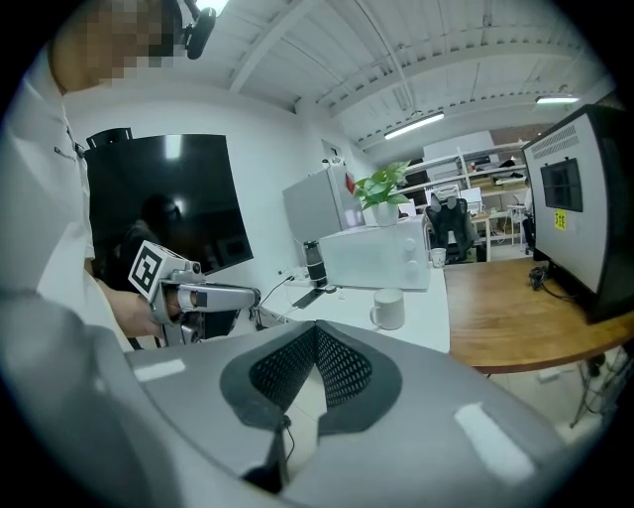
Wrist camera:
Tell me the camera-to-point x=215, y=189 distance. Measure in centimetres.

61.0

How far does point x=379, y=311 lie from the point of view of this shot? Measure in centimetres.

36.4

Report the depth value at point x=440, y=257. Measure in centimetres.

56.3

